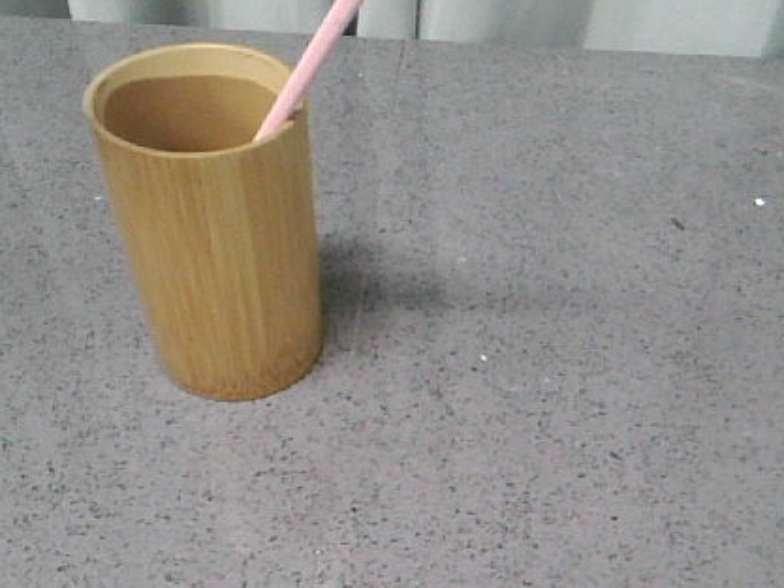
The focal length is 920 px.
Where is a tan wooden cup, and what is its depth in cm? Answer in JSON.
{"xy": [213, 205], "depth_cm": 33.6}
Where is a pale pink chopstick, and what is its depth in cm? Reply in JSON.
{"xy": [292, 102], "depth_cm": 32.9}
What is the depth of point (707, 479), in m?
0.397
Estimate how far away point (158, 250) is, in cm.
35.5
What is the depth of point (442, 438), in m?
0.408
